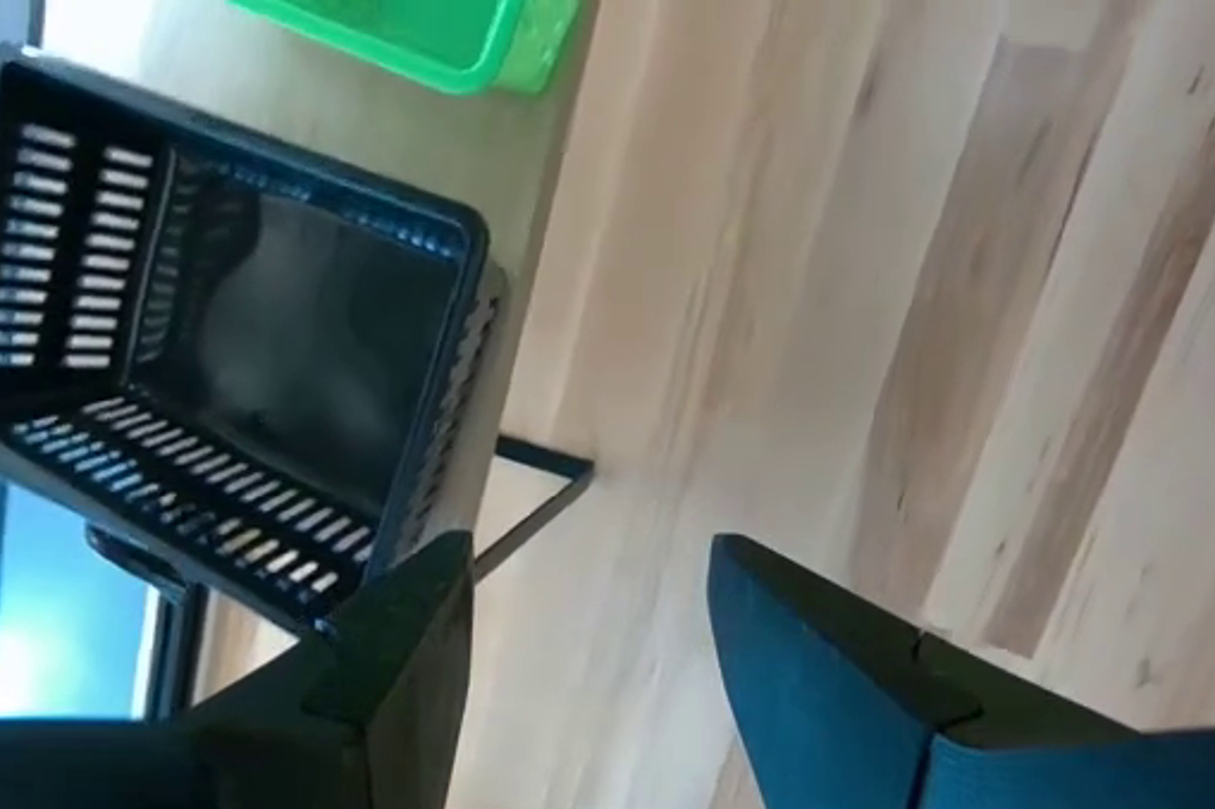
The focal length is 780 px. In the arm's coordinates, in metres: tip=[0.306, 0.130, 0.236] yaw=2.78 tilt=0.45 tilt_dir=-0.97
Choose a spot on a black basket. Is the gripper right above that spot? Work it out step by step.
Black basket: pixel (220, 380)
Going straight down, the gripper lands at: (770, 430)
Gap right in the image ≈ -0.165 m
Gap up in the image ≈ 0.024 m
Image right, in the arm's axes = (cos(yaw), sin(yaw)) = (cos(2.78), sin(2.78)) = (-0.935, 0.354)
Image up, in the arm's axes = (-sin(yaw), cos(yaw)) = (-0.354, -0.935)
Move = gap right × image right + gap up × image up = -0.165 × (-0.935, 0.354) + 0.024 × (-0.354, -0.935) = (0.146, -0.081) m
Target = tip + move = (0.306, 0.130) + (0.146, -0.081) = (0.452, 0.049) m
Length of the move = √(0.146² + (-0.081)²) = 0.167 m
Lined up (within 0.02 m)? 0.167 ≥ 0.02, so no
